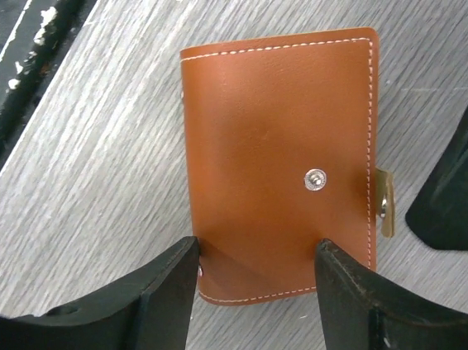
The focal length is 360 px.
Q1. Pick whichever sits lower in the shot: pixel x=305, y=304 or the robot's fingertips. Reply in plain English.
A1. Pixel x=305, y=304 is lower in the shot.

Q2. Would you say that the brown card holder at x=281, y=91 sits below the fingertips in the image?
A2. No.

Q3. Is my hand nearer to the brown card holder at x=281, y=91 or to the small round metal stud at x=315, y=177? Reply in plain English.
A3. I'd say the small round metal stud.

